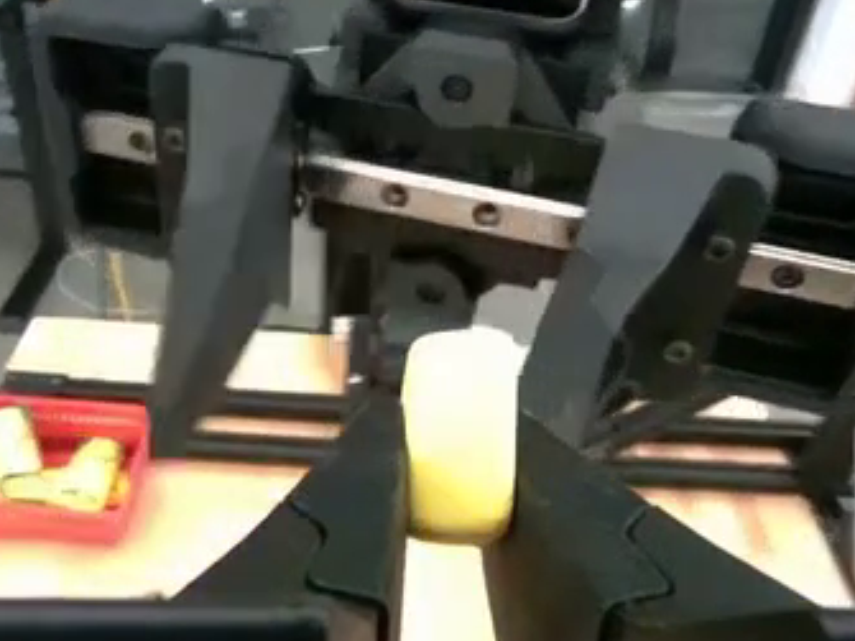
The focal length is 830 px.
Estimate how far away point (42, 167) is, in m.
2.327
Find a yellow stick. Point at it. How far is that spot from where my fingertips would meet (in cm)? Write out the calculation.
Where the fingertips would meet: pixel (434, 436), depth: about 11.0 cm
Yellow stick: pixel (463, 437), depth: about 8.8 cm
Ahead = object depth - fingertip depth = 8.8 - 11.0 = -2.2 cm
Right of the fingertips: about 0.1 cm
Down from the fingertips: about -0.3 cm
Distance = sqrt(ahead^2 + right^2 + down^2) = sqrt((-2.2)^2 + 0.1^2 + (-0.3)^2) = 2.2 cm
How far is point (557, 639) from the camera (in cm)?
7.2
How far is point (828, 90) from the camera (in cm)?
329.5
